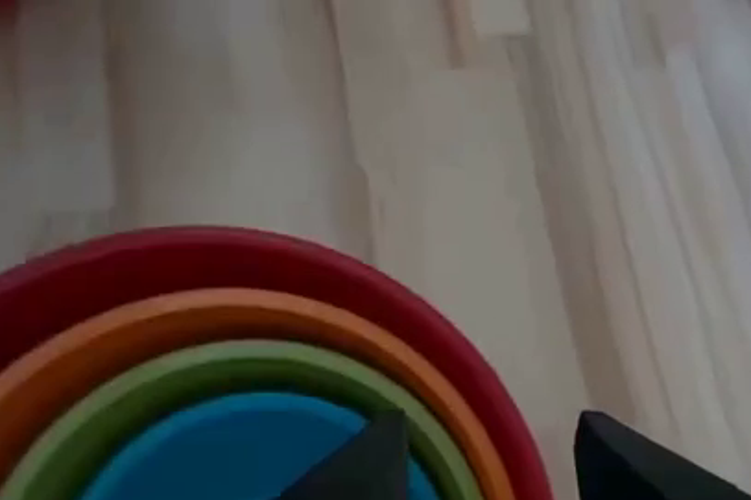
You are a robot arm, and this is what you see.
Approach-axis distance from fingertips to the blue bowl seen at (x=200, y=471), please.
4.3 inches
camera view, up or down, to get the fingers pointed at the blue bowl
Down
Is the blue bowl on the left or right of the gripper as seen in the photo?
Left
